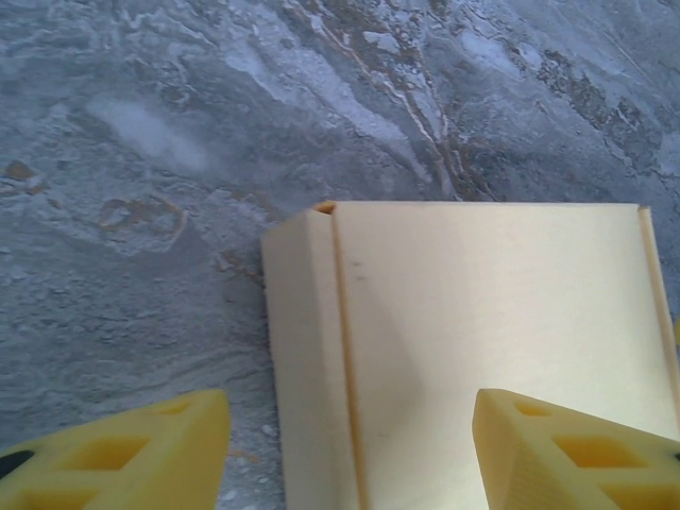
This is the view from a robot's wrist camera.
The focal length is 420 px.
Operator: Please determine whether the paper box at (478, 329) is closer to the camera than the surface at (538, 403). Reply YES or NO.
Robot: NO
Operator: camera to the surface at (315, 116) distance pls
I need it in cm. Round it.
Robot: I'd estimate 15 centimeters.
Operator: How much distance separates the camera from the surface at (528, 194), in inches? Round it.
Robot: Roughly 8 inches from the viewpoint.
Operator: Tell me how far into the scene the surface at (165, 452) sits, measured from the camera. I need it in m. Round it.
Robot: That's 0.06 meters.
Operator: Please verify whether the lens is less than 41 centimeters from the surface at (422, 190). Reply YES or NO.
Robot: YES
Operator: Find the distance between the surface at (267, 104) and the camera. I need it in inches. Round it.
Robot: It's roughly 5 inches from the lens.
